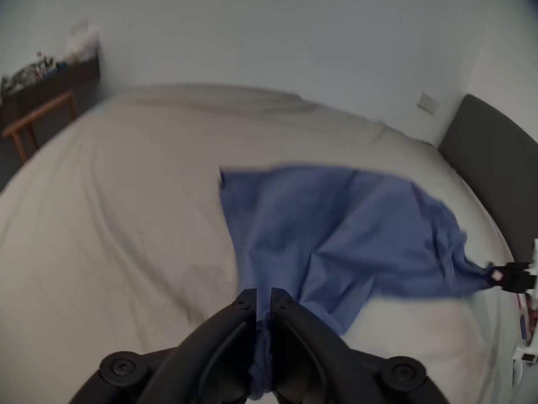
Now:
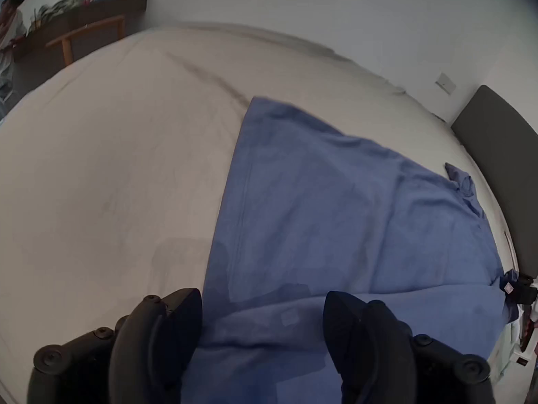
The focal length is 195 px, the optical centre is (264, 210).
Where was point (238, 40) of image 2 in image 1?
[173, 121]
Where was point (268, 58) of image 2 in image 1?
[197, 157]
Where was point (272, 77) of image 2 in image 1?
[187, 219]
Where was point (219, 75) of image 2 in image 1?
[118, 241]
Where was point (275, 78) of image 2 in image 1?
[191, 221]
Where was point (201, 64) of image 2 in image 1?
[104, 212]
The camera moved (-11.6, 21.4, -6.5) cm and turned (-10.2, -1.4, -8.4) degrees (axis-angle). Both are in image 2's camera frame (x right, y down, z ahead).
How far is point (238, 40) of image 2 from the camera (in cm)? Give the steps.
In image 1: (173, 121)
Lens distortion: too large to triangulate
Depth by eye: about 50.1 cm
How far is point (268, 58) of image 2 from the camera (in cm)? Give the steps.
In image 1: (197, 157)
Lens distortion: too large to triangulate
Depth by eye: about 41.6 cm
